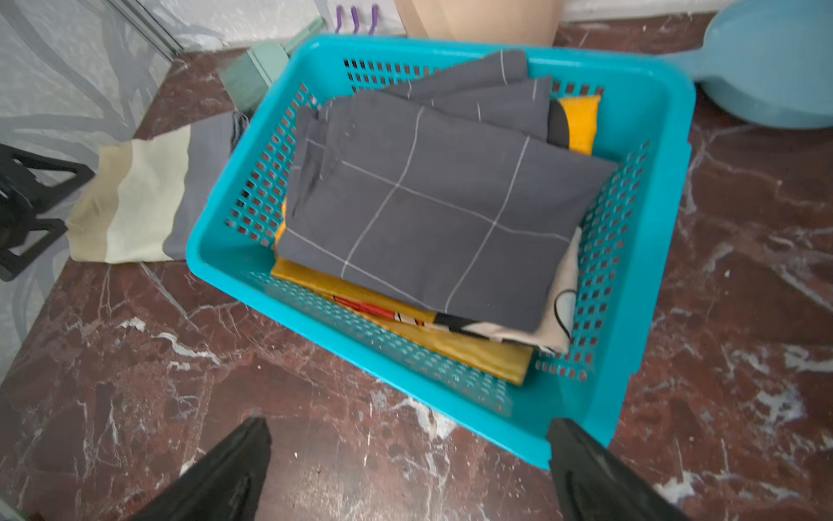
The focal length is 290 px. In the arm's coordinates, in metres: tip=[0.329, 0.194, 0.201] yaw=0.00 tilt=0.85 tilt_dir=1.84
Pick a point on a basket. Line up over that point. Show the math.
Basket: at (577, 384)
Where the gripper would land: (450, 405)
Offset right in the image ≈ 0.075 m
Offset up in the image ≈ 0.011 m
Image right, in the arm's axes = (cos(yaw), sin(yaw)) = (cos(0.00), sin(0.00)) = (1.000, 0.000)
Image up, in the arm's axes = (-sin(yaw), cos(yaw)) = (0.000, 1.000)
Move = offset right × image right + offset up × image up = 0.075 × (1.000, 0.000) + 0.011 × (0.000, 1.000) = (0.075, 0.011) m
Target = tip + move = (0.329, 0.194) + (0.075, 0.011) = (0.404, 0.205) m
Length of the move = √(0.075² + 0.011²) = 0.076 m
Lined up before the move (within 0.02 m)? 0.076 ≥ 0.02, so no
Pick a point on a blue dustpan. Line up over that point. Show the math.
Blue dustpan: at (739, 67)
Where the gripper would land: (450, 405)
Offset right in the image ≈ 0.275 m
Offset up in the image ≈ 0.279 m
Image right, in the arm's axes = (cos(yaw), sin(yaw)) = (cos(0.00), sin(0.00)) = (1.000, 0.000)
Image up, in the arm's axes = (-sin(yaw), cos(yaw)) = (0.000, 1.000)
Move = offset right × image right + offset up × image up = 0.275 × (1.000, 0.000) + 0.279 × (0.000, 1.000) = (0.275, 0.279) m
Target = tip + move = (0.329, 0.194) + (0.275, 0.279) = (0.604, 0.473) m
Length of the move = √(0.275² + 0.279²) = 0.392 m
Lined up before the move (within 0.02 m)? 0.392 ≥ 0.02, so no
